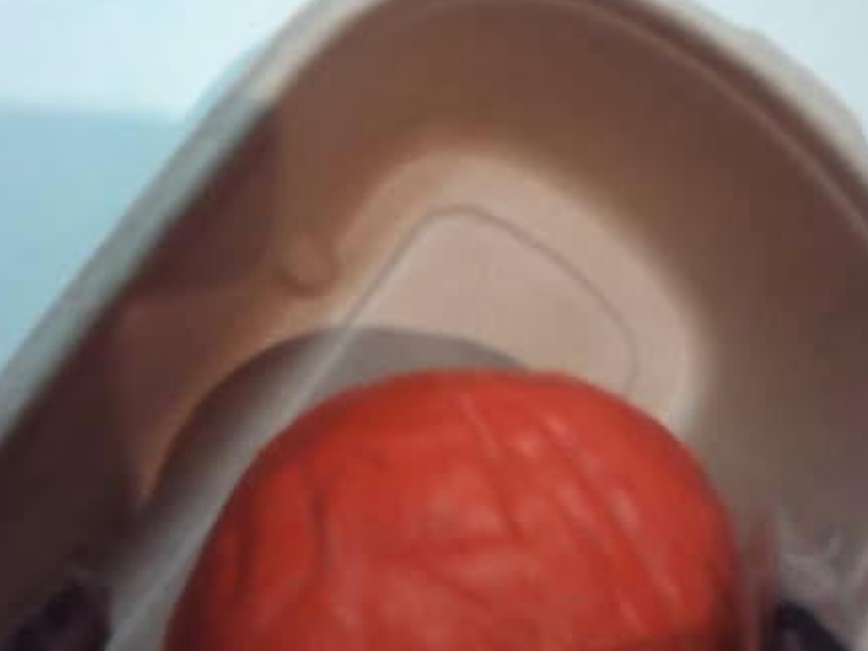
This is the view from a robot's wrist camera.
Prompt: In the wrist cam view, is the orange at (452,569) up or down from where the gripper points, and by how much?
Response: Up 0.9 centimetres

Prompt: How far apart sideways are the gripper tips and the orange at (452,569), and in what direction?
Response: Right 0.4 centimetres

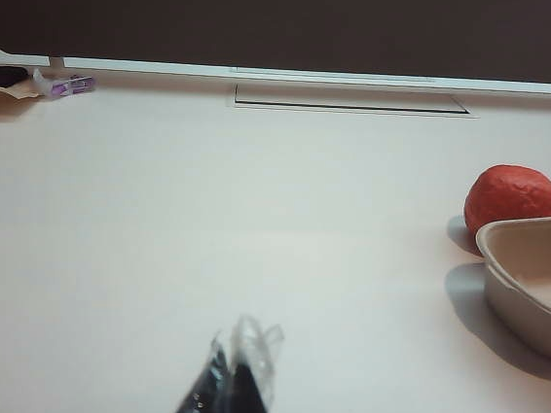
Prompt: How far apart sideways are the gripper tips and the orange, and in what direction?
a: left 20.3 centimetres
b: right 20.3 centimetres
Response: b

